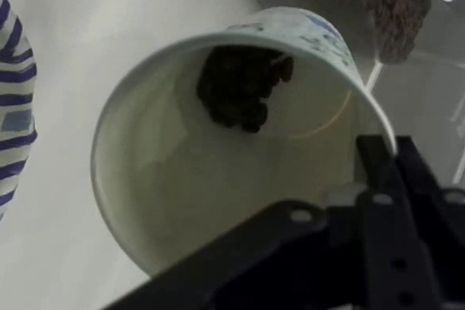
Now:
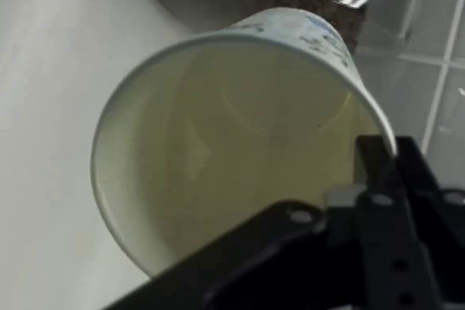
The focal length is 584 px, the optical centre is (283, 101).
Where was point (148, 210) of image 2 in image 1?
moved
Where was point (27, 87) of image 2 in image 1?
[119, 33]
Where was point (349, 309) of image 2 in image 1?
on the gripper
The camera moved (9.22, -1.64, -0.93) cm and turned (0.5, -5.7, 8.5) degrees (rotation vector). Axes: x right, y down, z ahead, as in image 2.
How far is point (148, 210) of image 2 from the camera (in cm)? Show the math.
Same point in image 1: it moved, so can't triangulate
Depth ≈ 18.6 cm
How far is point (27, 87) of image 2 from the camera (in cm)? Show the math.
Same point in image 1: (119, 33)
Lens distortion: small
Without the rotation = (119, 33) rotated by (-0.5, 5.7, -8.5) degrees = (172, 60)
Shift in x = 172 − 27 = 145 px
Pixels from centre = 172 − 283 = -111 px
Depth = (focal length × move right − pixels from centre × move ahead) ÷ shift = (584 × 9.22 − (-111) × (-0.93)) ÷ 145 = (5384.48 − 103.23) ÷ 145 = 5281.25 ÷ 145 = 36.4 cm
